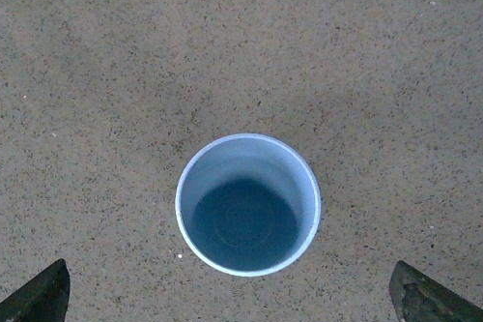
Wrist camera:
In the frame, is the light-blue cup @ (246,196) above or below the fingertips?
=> Above.
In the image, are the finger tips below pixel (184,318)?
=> No.
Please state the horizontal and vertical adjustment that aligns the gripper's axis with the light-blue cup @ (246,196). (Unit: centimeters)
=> 3.7 centimeters to the right, 8.8 centimeters down.
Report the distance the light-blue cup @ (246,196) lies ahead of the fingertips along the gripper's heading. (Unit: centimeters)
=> About 18.9 centimeters.
